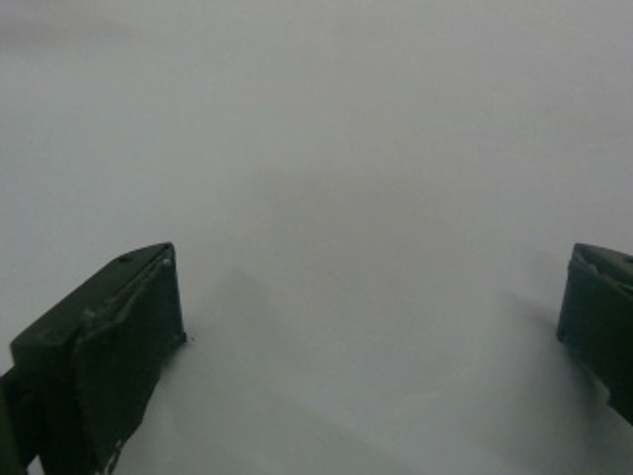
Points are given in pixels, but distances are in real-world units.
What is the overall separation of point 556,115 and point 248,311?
12.3 centimetres

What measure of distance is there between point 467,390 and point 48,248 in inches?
4.38

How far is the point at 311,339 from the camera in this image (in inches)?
3.91

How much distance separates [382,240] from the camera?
11.5 cm

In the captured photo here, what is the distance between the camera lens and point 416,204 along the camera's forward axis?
12.2 centimetres

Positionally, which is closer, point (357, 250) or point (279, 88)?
point (357, 250)

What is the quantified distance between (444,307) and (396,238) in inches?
0.91

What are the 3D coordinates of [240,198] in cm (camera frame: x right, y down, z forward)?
(-2.2, -1.1, 12.5)

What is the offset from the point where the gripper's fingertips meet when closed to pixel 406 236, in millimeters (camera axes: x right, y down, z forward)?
(12, -7, 4)

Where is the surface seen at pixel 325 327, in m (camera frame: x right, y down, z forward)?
(0.002, 0.021, 0.101)

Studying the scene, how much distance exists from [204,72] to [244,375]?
121 millimetres

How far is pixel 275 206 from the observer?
12.3cm

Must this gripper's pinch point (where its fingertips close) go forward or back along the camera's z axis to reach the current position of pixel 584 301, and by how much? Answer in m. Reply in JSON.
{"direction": "back", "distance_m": 0.036}

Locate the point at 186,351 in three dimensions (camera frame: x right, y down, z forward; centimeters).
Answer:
(-2.9, 2.6, 9.8)

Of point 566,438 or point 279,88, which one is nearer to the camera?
point 566,438

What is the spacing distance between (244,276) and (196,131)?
0.06 metres

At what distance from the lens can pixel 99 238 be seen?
117 mm

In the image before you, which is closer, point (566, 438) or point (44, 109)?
point (566, 438)

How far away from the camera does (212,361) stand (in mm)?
97

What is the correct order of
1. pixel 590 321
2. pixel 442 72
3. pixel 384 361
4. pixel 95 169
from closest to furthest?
pixel 590 321 → pixel 384 361 → pixel 95 169 → pixel 442 72

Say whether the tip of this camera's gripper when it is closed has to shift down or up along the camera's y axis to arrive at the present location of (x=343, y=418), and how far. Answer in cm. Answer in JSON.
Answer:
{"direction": "down", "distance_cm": 3.1}

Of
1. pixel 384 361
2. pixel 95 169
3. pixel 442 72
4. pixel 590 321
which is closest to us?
pixel 590 321

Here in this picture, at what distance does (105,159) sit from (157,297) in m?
0.08

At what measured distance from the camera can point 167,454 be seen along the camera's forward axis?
3.39 inches

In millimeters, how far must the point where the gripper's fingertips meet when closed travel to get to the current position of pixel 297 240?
19

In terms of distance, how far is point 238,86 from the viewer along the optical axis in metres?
0.16

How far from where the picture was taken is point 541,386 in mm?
91
